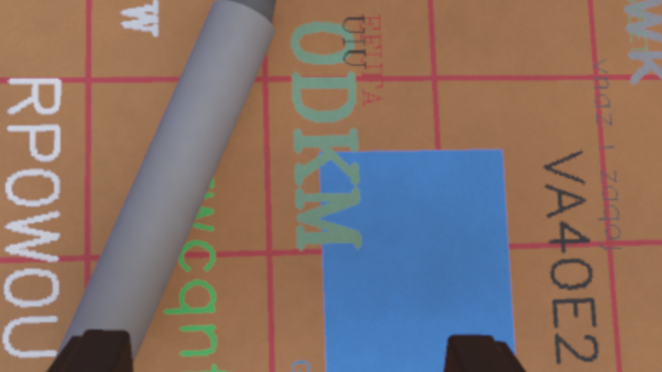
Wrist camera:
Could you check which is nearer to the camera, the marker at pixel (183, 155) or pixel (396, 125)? the marker at pixel (183, 155)
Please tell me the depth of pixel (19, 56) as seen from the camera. 125mm
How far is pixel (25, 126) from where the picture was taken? 123mm
